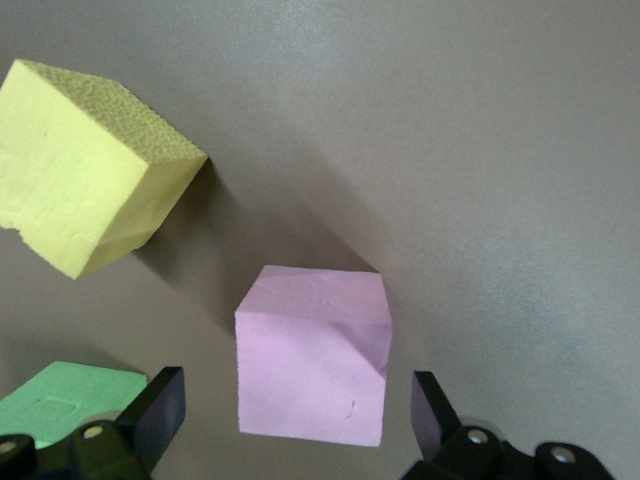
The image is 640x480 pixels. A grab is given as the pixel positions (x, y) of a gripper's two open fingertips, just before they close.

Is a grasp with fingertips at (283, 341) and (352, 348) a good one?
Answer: No

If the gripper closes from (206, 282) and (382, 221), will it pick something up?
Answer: No

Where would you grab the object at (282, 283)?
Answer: [[233, 337], [403, 352]]

